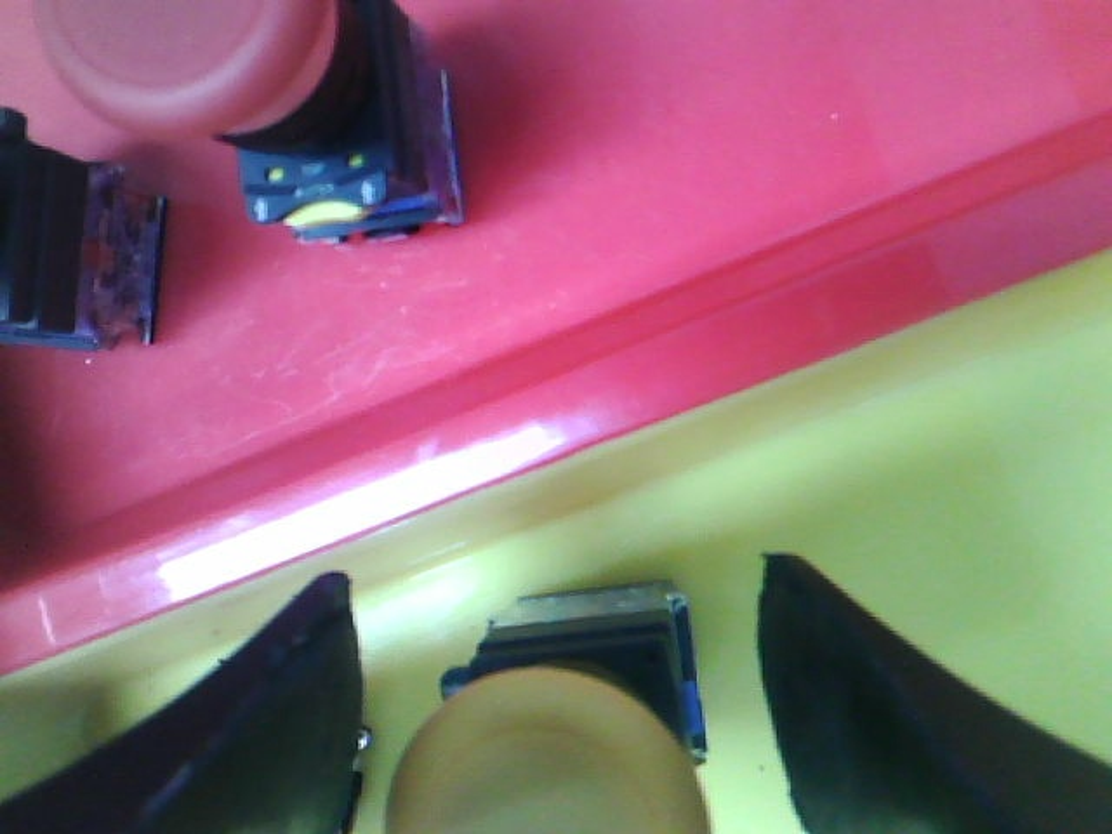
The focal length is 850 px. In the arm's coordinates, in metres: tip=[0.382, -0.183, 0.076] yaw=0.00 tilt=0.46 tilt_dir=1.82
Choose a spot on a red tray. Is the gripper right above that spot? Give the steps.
Red tray: at (723, 191)
Going straight down, the gripper lands at: (572, 631)
Error right in the picture ≈ 0.027 m
Error up in the picture ≈ 0.077 m
Picture right, in the arm's axes = (cos(yaw), sin(yaw)) = (cos(0.00), sin(0.00)) = (1.000, 0.000)
Picture up, in the arm's axes = (-sin(yaw), cos(yaw)) = (0.000, 1.000)
Move = error right * picture right + error up * picture up = 0.027 * (1.000, 0.000) + 0.077 * (0.000, 1.000) = (0.027, 0.077) m
Target = tip + move = (0.382, -0.183) + (0.027, 0.077) = (0.409, -0.106) m
Distance to move = sqrt(0.027^2 + 0.077^2) = 0.082 m
Lined up (within 0.02 m)? 0.082 >= 0.02, so no
